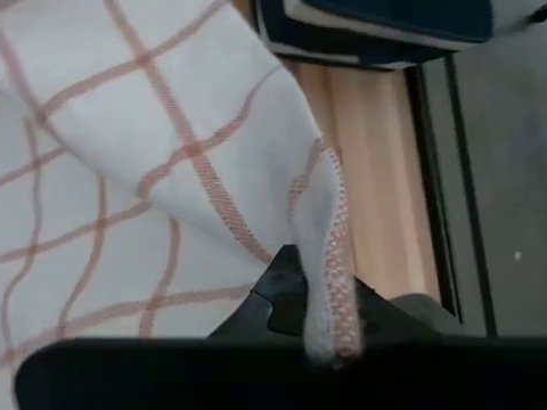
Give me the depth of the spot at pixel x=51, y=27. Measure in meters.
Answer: 0.178
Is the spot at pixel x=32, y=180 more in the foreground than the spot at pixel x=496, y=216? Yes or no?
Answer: Yes
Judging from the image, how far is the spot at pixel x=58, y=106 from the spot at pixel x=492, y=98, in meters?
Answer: 2.220
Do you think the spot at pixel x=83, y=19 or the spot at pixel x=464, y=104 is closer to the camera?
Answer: spot at pixel x=83, y=19
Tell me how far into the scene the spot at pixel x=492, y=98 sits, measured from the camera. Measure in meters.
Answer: 1.942
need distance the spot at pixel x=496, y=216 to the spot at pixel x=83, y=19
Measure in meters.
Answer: 2.040
